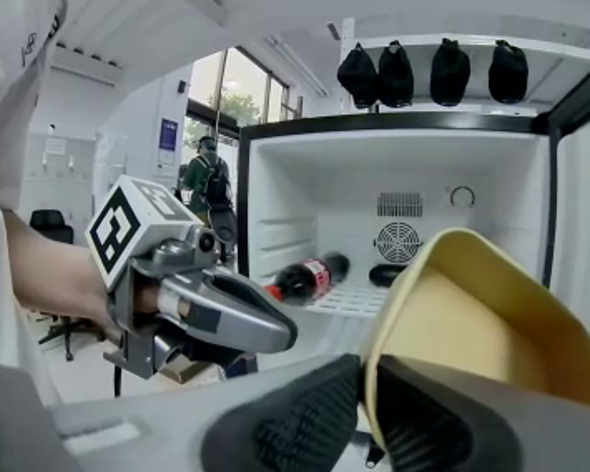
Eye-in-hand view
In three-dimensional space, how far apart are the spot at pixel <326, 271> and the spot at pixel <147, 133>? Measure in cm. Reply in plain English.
The 3D distance between the spot at pixel <326, 271> and the spot at pixel <147, 133> comes to 393.7 centimeters.
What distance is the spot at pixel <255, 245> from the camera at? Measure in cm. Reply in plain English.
Relative to the camera, the spot at pixel <255, 245> sits at a depth of 37.0 centimeters.
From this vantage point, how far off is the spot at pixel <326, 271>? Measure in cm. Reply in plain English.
Relative to the camera, the spot at pixel <326, 271> sits at a depth of 40.7 centimeters.
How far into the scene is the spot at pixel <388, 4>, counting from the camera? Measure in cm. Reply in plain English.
The depth of the spot at pixel <388, 4> is 134.9 centimeters.
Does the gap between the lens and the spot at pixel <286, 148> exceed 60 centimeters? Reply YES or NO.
NO
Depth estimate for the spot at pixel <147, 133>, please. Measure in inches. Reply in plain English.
The estimated depth of the spot at pixel <147, 133> from the camera is 132.0 inches.
